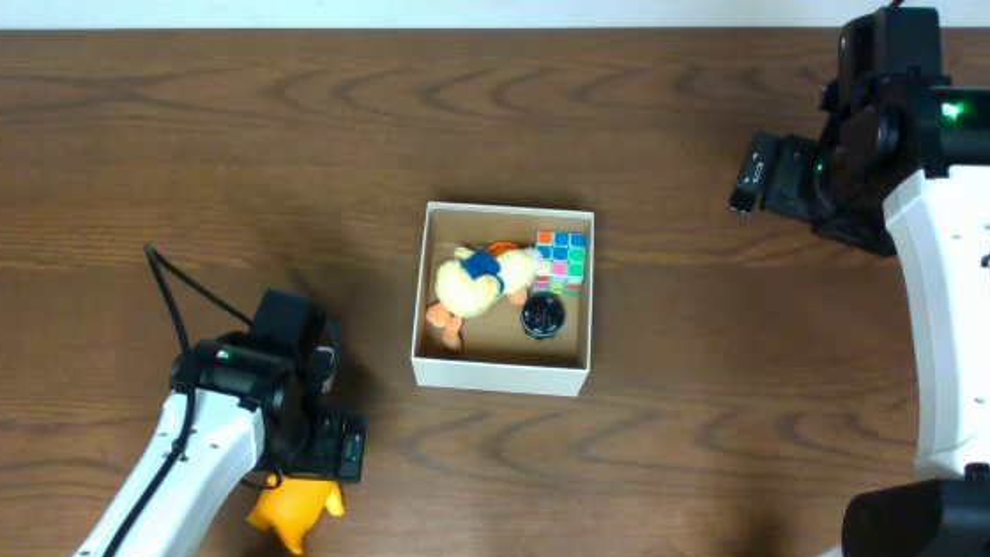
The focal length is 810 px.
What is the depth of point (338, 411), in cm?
74.8
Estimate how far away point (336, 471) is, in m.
0.737
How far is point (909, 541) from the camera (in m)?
0.434
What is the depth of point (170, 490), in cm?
48.7
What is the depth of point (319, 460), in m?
0.731
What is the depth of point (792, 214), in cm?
65.4
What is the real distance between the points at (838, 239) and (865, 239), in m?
0.022
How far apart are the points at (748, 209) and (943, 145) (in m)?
0.220
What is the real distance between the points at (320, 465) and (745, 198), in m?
0.437
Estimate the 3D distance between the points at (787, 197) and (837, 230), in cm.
4.7
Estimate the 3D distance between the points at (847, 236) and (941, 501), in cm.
30.3
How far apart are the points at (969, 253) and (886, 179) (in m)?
0.072
